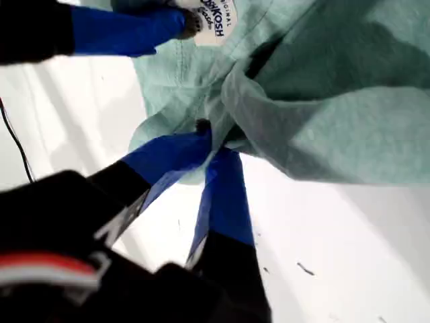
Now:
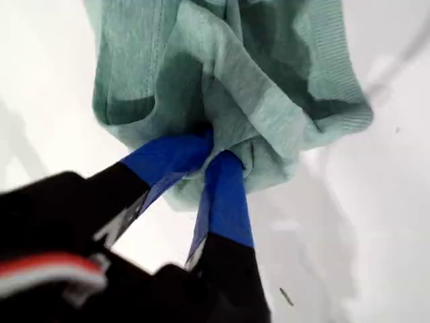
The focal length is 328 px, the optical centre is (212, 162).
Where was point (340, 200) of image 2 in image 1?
out of view
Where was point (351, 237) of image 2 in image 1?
out of view
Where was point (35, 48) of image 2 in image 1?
out of view
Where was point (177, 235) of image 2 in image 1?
[402, 279]
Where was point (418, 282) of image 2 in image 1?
out of view
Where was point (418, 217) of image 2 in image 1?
out of view
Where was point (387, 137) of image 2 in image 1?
out of view
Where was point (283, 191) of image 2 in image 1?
out of view
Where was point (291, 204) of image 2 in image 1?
out of view
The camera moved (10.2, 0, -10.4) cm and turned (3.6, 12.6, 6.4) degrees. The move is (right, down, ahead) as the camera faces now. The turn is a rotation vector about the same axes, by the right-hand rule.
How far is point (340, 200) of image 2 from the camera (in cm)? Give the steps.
In image 1: out of view, so can't triangulate
Estimated depth ≈ 21.7 cm
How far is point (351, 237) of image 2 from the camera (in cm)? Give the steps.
In image 1: out of view, so can't triangulate
Estimated depth ≈ 22.6 cm
